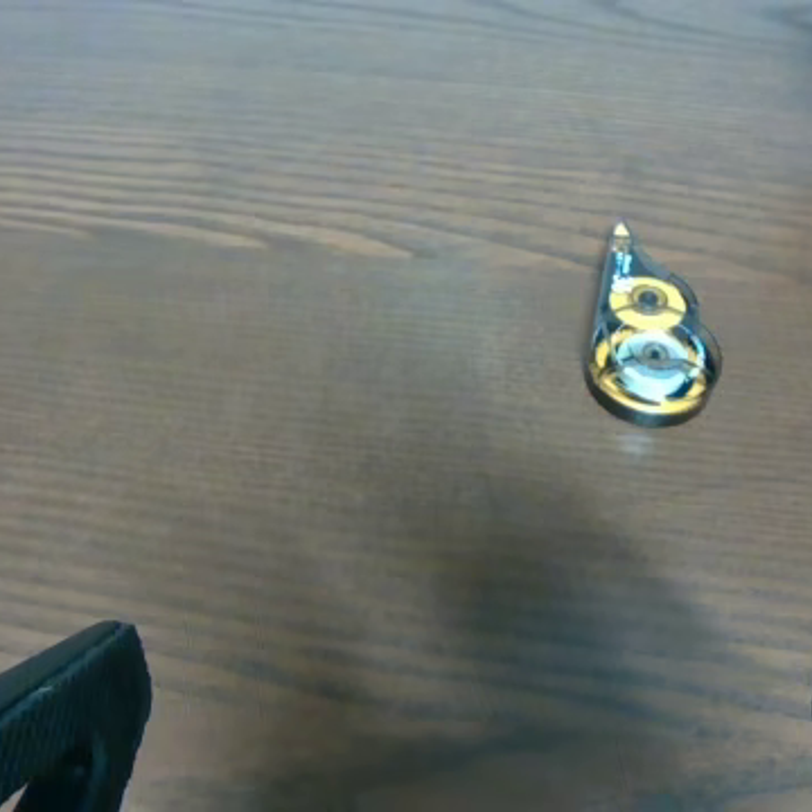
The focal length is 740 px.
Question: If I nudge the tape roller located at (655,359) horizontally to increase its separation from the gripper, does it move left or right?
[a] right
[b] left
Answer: a

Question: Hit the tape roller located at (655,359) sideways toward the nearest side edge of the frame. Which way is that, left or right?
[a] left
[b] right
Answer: b

